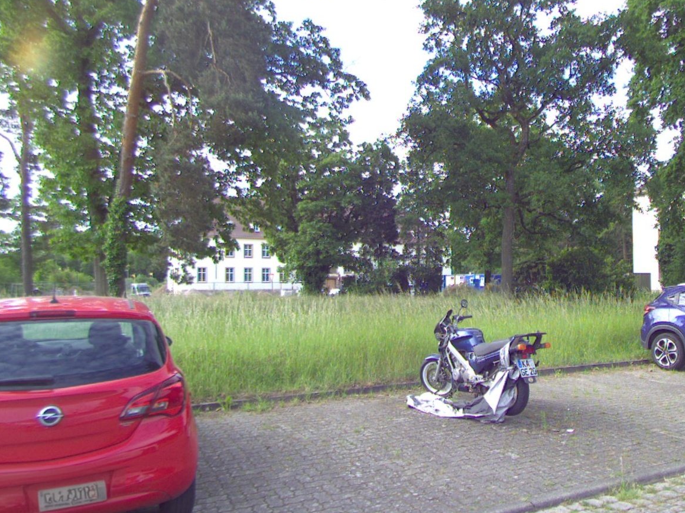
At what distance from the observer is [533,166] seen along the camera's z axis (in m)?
23.4

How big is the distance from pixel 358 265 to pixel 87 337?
53151 millimetres

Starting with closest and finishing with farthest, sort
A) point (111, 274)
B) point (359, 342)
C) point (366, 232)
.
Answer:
point (359, 342)
point (111, 274)
point (366, 232)

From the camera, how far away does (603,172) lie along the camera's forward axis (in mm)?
22326

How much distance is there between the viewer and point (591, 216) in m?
30.9

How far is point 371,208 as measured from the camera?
5220 centimetres

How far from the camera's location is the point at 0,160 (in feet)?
142

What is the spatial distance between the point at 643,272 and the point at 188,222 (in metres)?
49.3

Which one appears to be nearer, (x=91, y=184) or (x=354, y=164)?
(x=91, y=184)

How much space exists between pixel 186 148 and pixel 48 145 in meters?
8.32

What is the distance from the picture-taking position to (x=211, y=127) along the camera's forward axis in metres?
21.9

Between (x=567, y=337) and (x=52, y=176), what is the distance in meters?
24.4

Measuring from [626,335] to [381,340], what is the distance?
5680 mm

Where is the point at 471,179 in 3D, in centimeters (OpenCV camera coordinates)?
(600, -344, 2654)

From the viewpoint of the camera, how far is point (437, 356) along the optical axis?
7764mm

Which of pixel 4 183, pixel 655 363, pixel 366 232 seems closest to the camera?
pixel 655 363

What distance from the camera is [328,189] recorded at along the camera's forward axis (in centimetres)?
5686

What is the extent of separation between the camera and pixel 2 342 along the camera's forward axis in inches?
148

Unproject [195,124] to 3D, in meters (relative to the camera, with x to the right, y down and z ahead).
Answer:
(-5.51, -4.84, 23.20)

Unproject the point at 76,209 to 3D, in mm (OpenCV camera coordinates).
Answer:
(-12488, -2115, 29644)

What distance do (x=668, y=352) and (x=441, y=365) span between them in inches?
197

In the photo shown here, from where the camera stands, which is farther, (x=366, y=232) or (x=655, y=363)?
(x=366, y=232)

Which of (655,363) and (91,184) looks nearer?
(655,363)
